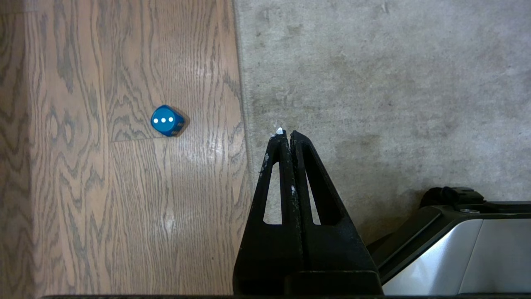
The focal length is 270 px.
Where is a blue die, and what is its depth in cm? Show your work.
Position in the image: (166, 119)
Edges: (159, 131), (174, 111)
Apparent span = √((174 - 159)² + (131 - 111)²) = 25 px
Physical span ≈ 5.0 cm
Distance = focal length × physical span / apparent span = 270 × 5.0 / 25 = 54.0 cm
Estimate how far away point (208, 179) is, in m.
0.57
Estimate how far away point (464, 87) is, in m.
0.56
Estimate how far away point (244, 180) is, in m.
0.57
